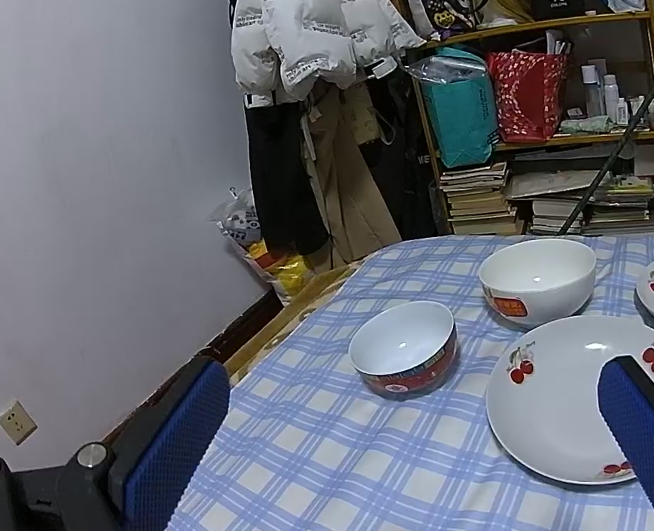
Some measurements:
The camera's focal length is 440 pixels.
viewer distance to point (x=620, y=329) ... 35 centimetres
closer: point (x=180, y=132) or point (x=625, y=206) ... point (x=625, y=206)
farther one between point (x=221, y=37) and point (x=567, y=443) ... point (x=221, y=37)
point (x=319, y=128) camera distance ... 117 centimetres
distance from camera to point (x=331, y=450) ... 39 centimetres
